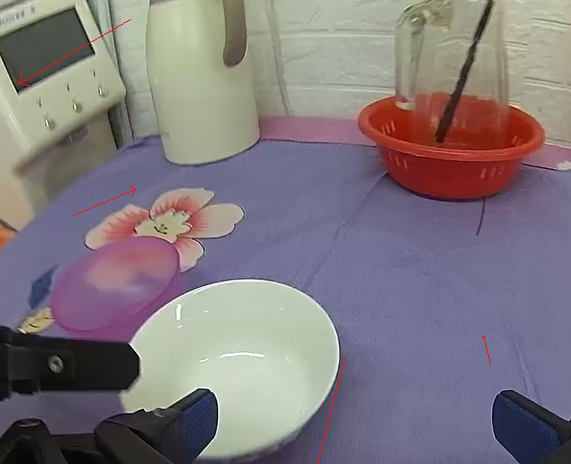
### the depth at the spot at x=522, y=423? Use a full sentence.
The spot at x=522, y=423 has a depth from the camera of 95 mm.

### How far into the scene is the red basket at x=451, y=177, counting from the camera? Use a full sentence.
Seen from the camera, the red basket at x=451, y=177 lies at a depth of 365 mm.

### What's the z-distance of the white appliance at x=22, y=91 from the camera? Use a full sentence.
The white appliance at x=22, y=91 lies at roughly 511 mm from the camera.

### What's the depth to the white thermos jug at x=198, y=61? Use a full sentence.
Measured from the camera, the white thermos jug at x=198, y=61 is 473 mm away.

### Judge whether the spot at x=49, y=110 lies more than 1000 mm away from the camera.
nope

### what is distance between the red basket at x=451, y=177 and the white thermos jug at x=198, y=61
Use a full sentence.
The actual distance between the red basket at x=451, y=177 and the white thermos jug at x=198, y=61 is close to 302 mm.

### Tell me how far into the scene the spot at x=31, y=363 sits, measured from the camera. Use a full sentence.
The range from the camera to the spot at x=31, y=363 is 116 mm.

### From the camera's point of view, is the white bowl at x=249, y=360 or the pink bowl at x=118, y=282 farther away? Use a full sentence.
Of the pink bowl at x=118, y=282 and the white bowl at x=249, y=360, the one with the larger depth is the pink bowl.

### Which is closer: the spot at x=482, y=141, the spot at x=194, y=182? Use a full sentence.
Comparing how far the spot at x=482, y=141 and the spot at x=194, y=182 are from the camera, the nearer is the spot at x=482, y=141.

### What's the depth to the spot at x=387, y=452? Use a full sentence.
Looking through the camera, the spot at x=387, y=452 is about 199 mm away.

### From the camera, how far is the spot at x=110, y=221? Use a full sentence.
The z-distance from the camera to the spot at x=110, y=221 is 445 mm.

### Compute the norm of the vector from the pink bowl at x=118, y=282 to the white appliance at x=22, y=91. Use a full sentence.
The actual distance between the pink bowl at x=118, y=282 and the white appliance at x=22, y=91 is close to 377 mm.

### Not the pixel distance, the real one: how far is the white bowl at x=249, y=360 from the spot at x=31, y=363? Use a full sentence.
distance from the white bowl at x=249, y=360 to the spot at x=31, y=363 is roughly 148 mm

